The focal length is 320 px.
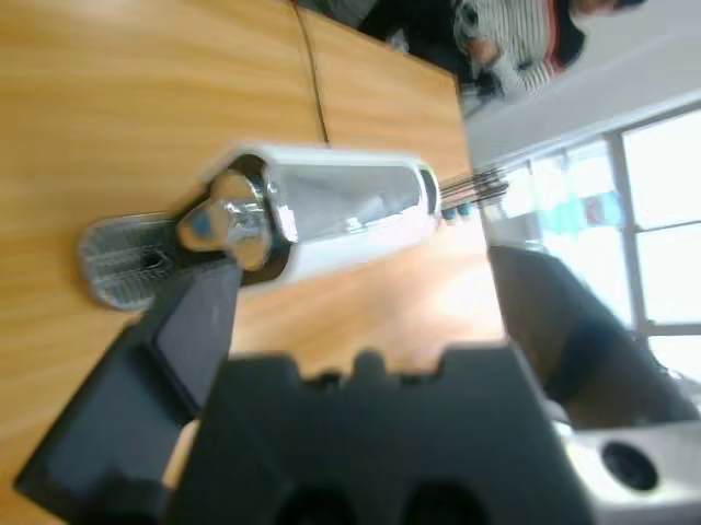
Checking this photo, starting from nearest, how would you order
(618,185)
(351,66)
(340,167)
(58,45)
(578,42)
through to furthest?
(340,167)
(58,45)
(351,66)
(578,42)
(618,185)

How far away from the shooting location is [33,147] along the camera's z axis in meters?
0.27

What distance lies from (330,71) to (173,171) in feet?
1.15

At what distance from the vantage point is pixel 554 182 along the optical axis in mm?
2122

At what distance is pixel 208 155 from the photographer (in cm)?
38.7

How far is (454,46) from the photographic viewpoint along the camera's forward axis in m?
1.37

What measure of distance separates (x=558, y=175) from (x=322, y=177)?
2386mm

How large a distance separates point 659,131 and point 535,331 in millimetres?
2504

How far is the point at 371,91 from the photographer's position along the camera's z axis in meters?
0.64

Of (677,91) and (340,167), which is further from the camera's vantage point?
(677,91)

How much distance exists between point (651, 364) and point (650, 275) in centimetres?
259.8

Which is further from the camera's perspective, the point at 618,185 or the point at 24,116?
the point at 618,185

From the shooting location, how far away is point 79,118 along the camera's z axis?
0.30m

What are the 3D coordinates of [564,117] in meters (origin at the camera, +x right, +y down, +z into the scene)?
(1.143, -0.920, 1.783)

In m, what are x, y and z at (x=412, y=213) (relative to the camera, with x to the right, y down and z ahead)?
(0.050, -0.064, 0.298)

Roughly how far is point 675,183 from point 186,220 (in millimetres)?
2533

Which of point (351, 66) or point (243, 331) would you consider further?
point (351, 66)

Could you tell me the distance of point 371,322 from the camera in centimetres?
57.3

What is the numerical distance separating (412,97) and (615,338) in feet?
2.69

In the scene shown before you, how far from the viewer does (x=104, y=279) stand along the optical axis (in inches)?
11.04

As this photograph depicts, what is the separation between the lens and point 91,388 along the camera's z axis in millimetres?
62

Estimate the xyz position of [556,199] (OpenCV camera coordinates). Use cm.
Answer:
(132.0, -55.8, 215.0)

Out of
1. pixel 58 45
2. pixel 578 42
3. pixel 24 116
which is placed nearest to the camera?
pixel 24 116
